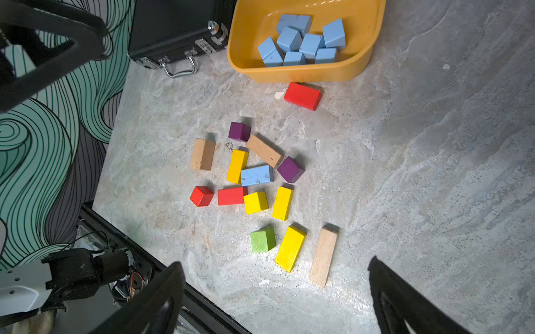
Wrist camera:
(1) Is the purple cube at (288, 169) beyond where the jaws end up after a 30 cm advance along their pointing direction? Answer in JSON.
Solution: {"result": false}
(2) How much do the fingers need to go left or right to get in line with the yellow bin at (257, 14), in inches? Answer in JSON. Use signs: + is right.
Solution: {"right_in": -1.3}
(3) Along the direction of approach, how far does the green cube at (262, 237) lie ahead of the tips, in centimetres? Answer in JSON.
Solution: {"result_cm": 16.3}
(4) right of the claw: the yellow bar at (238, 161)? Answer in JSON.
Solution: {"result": false}
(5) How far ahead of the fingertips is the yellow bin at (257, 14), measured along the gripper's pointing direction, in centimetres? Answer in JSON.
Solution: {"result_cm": 40.1}
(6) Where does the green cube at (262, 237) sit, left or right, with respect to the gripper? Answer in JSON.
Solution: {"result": "left"}
